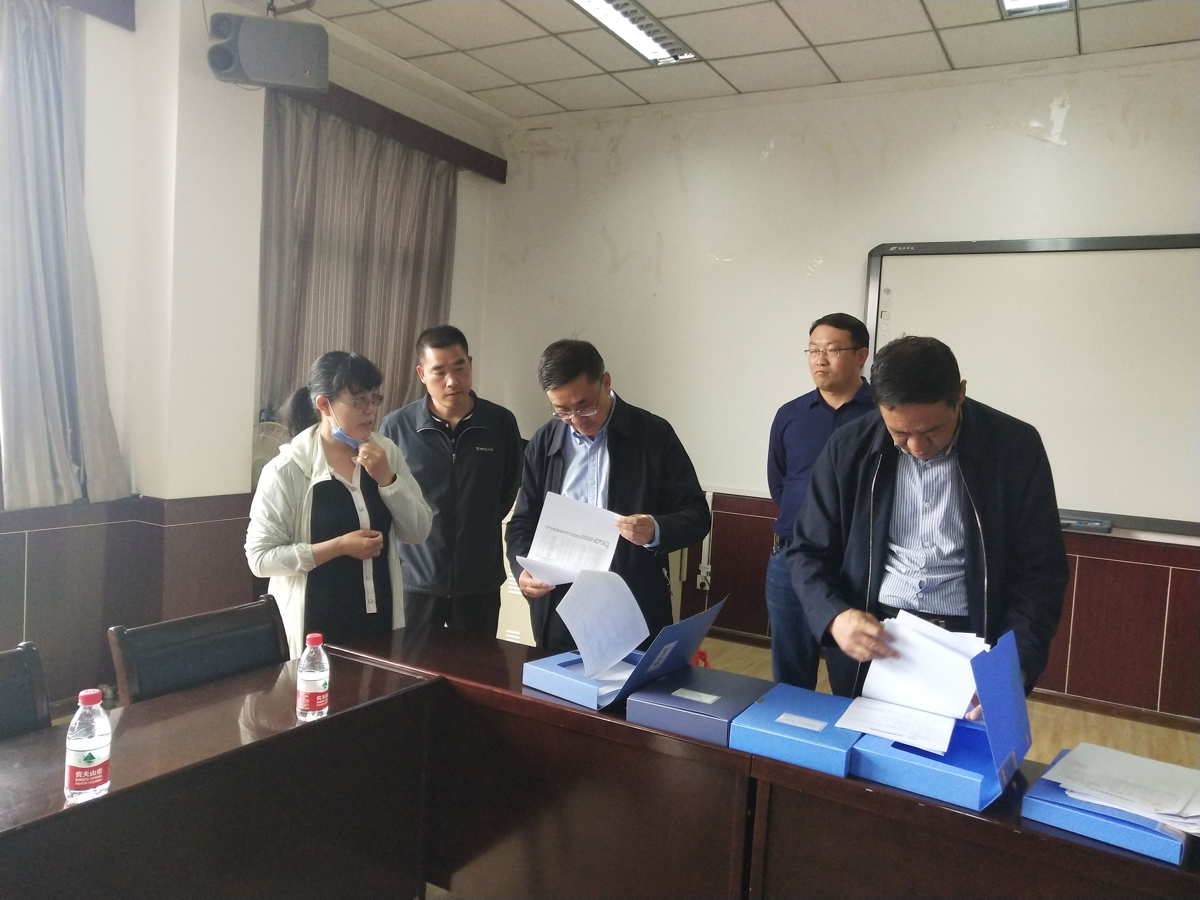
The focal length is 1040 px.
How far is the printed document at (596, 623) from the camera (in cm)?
238.0
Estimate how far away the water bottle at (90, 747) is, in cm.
165.0
